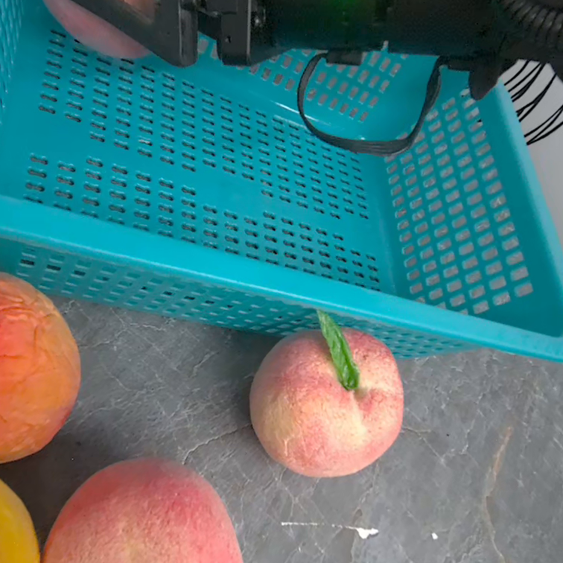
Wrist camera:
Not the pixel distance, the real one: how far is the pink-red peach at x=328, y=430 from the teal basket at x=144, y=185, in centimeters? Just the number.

18

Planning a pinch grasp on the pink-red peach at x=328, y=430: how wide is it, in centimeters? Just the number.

8

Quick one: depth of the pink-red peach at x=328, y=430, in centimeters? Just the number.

23

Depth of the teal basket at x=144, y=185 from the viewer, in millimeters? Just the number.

313

